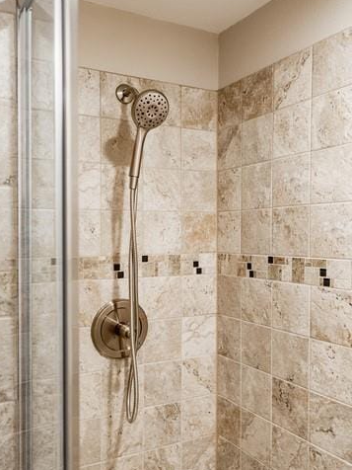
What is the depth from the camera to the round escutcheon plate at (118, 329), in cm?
141.5
